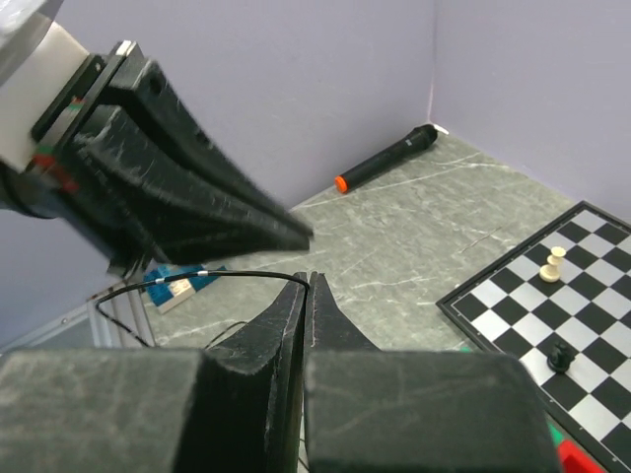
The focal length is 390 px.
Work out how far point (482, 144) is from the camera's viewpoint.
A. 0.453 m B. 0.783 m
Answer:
B.
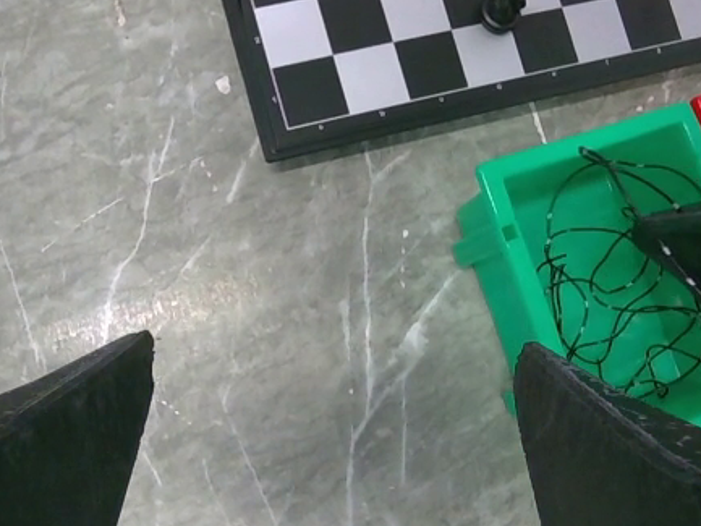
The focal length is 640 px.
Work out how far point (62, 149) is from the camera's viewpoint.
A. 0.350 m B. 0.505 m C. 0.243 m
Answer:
A.
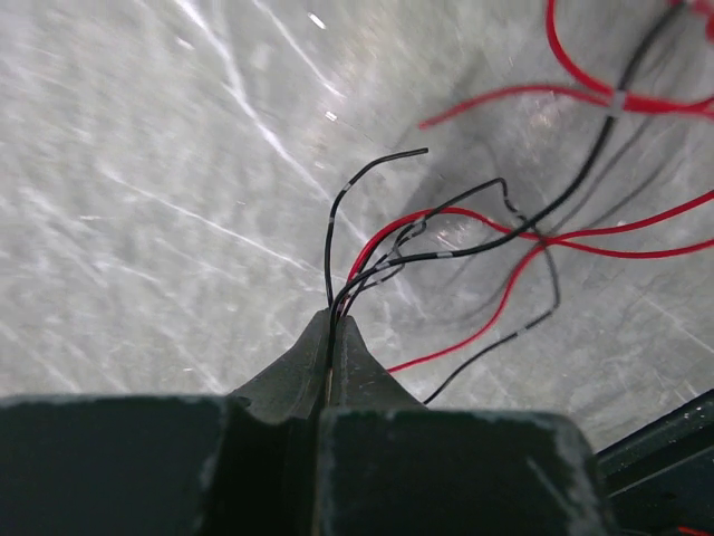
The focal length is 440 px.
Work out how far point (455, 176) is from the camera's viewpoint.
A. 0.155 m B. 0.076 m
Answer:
A.
